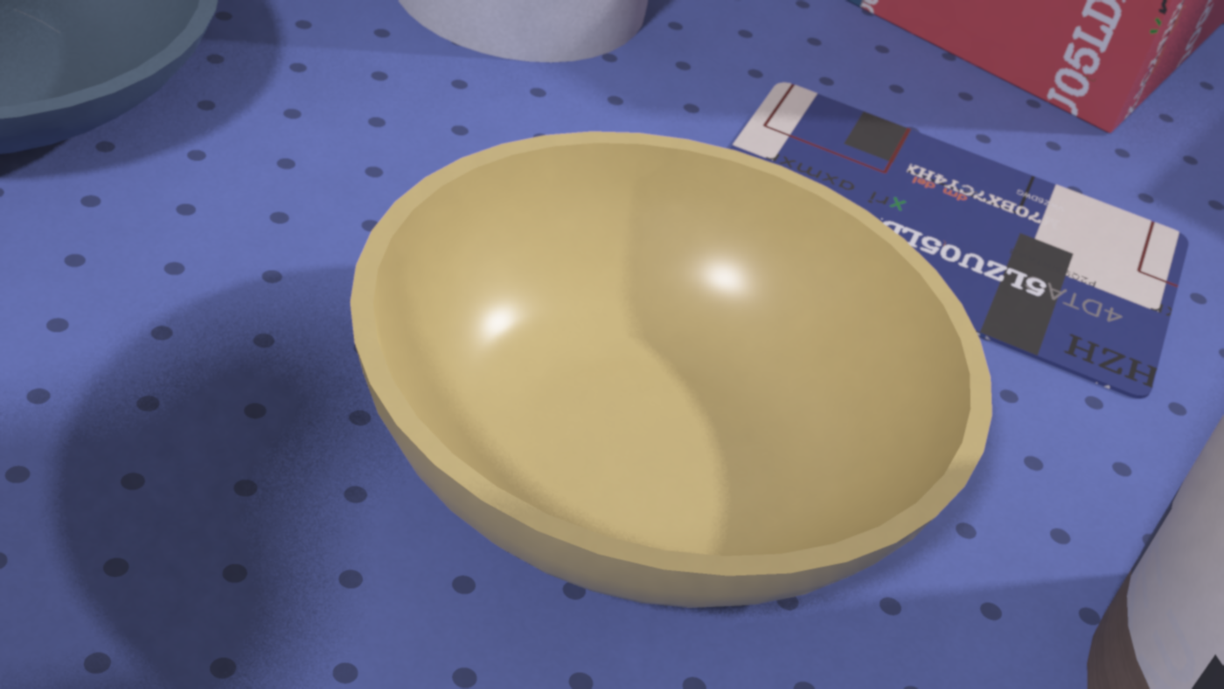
Query: Estimate the true distance between the spot at pixel 491,484 and the card @ 994,237.
A) 3.6 inches B) 5.5 inches
Result: B
Query: Which is farther out, the bowl @ 667,366 or the card @ 994,237?
A) the card B) the bowl
Result: A
Query: Guess how far the spot at pixel 837,601 is from the lens.
A) 28.0 inches B) 49.7 inches C) 8.9 inches D) 15.8 inches
Result: C
Query: What depth would a depth sensor at the camera report for the spot at pixel 459,421?
A) 4.2 inches B) 19.5 inches C) 9.0 inches D) 1.9 inches
Result: C
Query: From this vantage point, how far off is the spot at pixel 491,484?
A) 3.6 inches B) 1.7 inches C) 7.6 inches
Result: C
Query: From where this photo was taken, how far away is the spot at pixel 896,553?
A) 9.2 inches B) 17.8 inches
Result: A
Query: What's the camera's distance to the spot at pixel 506,178?
A) 5.5 inches B) 9.6 inches
Result: B
Query: distance camera the spot at pixel 1123,256
A) 3.2 inches B) 6.2 inches C) 1.7 inches D) 11.8 inches
Result: D
